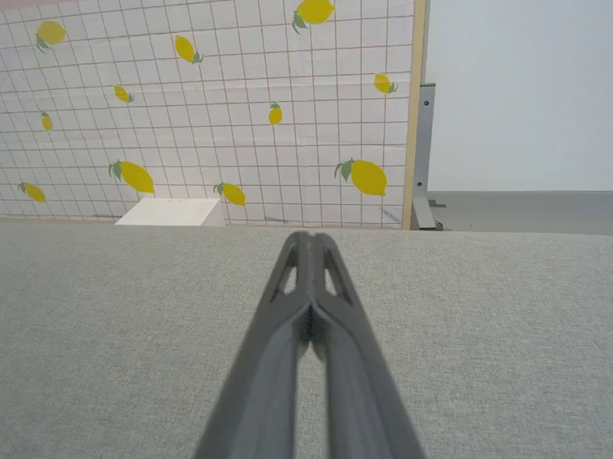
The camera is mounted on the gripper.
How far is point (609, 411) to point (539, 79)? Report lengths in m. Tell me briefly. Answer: Somewhere around 0.899 metres.
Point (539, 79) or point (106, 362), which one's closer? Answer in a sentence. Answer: The nearer one is point (106, 362).
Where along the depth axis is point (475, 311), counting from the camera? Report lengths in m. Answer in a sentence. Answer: It's about 0.304 metres away.
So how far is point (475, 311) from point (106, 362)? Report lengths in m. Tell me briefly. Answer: About 0.272 metres.
